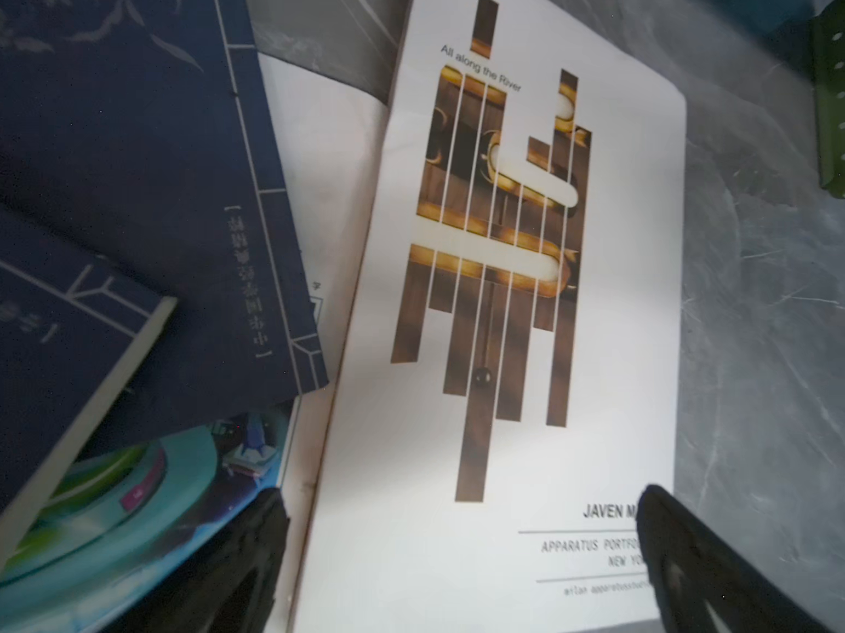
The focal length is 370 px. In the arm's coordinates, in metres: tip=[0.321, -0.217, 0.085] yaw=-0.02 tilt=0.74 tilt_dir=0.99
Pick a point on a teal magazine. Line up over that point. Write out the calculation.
Teal magazine: at (121, 505)
Where the gripper would land: (401, 460)
Error right in the picture ≈ -0.085 m
Error up in the picture ≈ -0.007 m
Picture right, in the arm's axes = (cos(yaw), sin(yaw)) = (cos(-0.02), sin(-0.02)) = (1.000, -0.020)
Picture up, in the arm's axes = (-sin(yaw), cos(yaw)) = (0.020, 1.000)
Move = error right × picture right + error up × picture up = -0.085 × (1.000, -0.020) + (-0.007) × (0.020, 1.000) = (-0.085, -0.005) m
New position = tip + move = (0.321, -0.217) + (-0.085, -0.005) = (0.236, -0.222) m
Distance to move = √((-0.085)² + (-0.005)²) = 0.085 m
Lined up before the move (within 0.02 m)? 0.085 ≥ 0.02, so no
